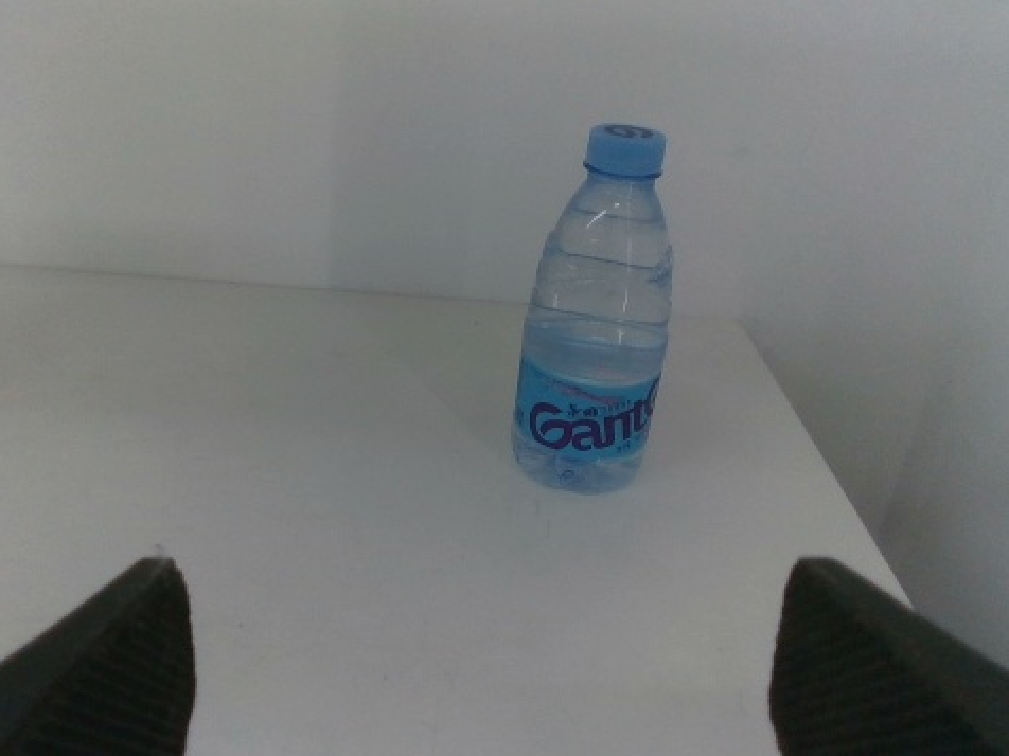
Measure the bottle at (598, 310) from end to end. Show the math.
True size ≈ 16.1 cm
Opposite edges: (577, 489), (620, 126)
Apparent size = √((620 - 577)² + (489 - 126)²) = 366 px
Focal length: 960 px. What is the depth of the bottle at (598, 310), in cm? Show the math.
Depth = focal length × true size / apparent size = 960 × 16.1 / 366 = 42.2 cm
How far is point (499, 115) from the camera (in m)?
0.574
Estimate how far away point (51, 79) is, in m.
0.569
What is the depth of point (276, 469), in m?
0.444
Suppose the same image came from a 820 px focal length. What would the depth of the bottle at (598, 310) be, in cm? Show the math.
Depth = focal length × true size / apparent size = 820 × 16.1 / 366 = 36.1 cm
